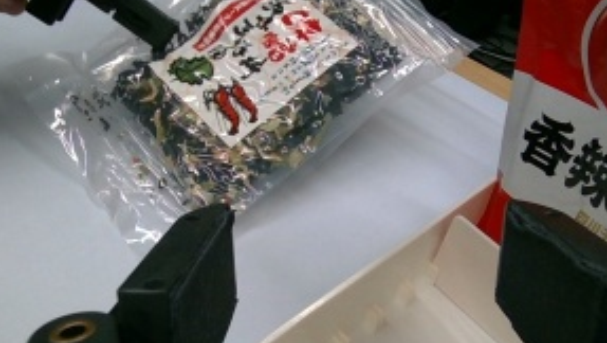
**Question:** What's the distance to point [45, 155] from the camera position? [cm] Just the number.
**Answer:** 33.8

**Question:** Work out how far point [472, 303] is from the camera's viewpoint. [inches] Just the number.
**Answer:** 9.6

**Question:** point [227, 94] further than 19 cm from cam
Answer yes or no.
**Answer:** Yes.

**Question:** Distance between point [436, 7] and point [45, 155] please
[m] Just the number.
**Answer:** 1.513

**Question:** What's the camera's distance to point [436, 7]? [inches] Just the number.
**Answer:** 62.7

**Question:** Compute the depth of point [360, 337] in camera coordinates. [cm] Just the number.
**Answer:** 23.6

